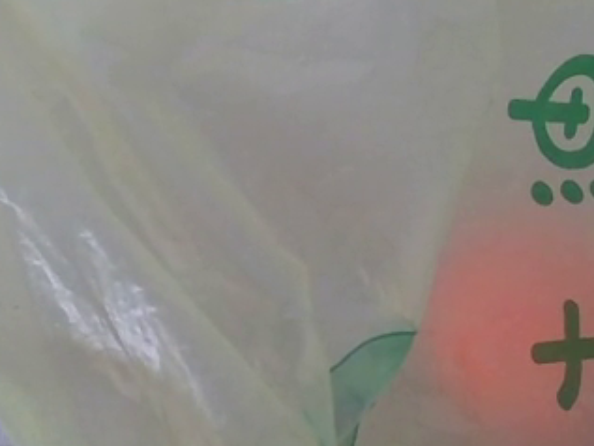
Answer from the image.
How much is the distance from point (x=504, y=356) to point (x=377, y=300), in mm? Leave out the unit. 42
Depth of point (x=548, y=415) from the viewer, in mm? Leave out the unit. 214
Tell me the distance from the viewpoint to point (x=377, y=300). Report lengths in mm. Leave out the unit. 229
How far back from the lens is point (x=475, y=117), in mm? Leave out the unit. 241
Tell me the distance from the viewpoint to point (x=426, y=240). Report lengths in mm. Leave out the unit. 236
